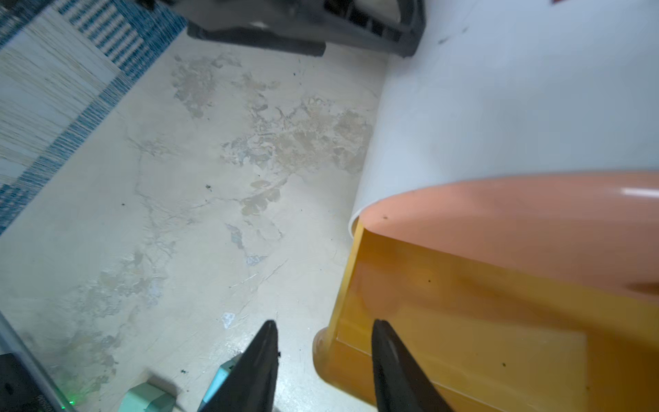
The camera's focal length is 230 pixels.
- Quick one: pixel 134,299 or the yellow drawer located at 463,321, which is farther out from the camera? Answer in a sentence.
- Of the yellow drawer located at 463,321 and pixel 134,299, the more remote from the camera is pixel 134,299.
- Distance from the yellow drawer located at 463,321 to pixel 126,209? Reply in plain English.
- Straight-line distance, pixel 126,209 to the yellow drawer located at 463,321: 43.9 centimetres.
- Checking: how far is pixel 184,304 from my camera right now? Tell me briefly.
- The distance from the camera to pixel 184,304 is 29.5 centimetres.
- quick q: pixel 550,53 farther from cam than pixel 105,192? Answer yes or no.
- No
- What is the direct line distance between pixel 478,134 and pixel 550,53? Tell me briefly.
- distance from pixel 478,134 to pixel 550,53 is roughly 2.2 centimetres
